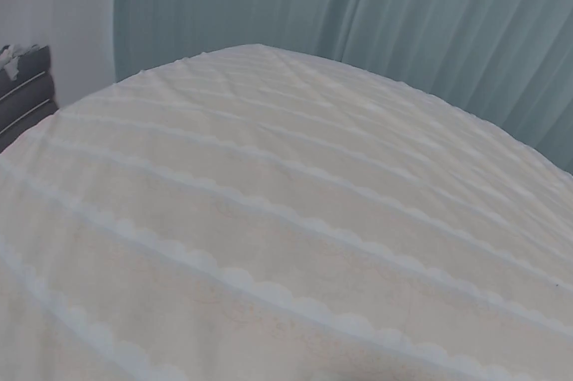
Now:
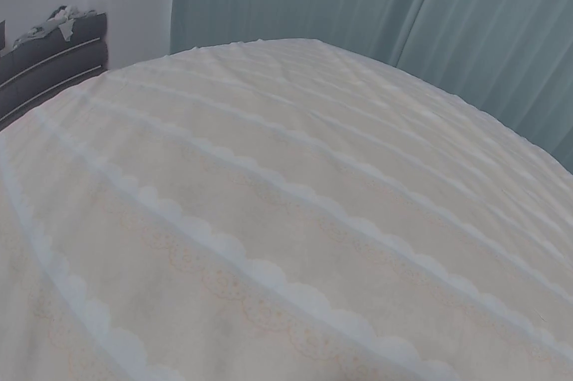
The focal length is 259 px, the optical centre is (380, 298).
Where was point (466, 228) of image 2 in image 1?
[410, 212]
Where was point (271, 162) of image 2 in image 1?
[228, 179]
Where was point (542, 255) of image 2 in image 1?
[488, 226]
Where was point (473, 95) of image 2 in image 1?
[420, 79]
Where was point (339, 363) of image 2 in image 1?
[305, 340]
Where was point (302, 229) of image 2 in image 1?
[261, 235]
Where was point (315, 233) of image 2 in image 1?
[273, 237]
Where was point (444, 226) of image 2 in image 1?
[389, 213]
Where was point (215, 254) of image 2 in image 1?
[192, 268]
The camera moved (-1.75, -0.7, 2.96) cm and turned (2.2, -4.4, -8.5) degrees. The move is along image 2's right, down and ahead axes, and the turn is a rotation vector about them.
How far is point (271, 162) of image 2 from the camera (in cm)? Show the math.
In image 1: (228, 179)
Lens distortion: too large to triangulate
Depth by eye ~ 19.6 cm
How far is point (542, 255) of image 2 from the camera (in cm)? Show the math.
In image 1: (488, 226)
Lens distortion: too large to triangulate
Depth by eye ~ 27.0 cm
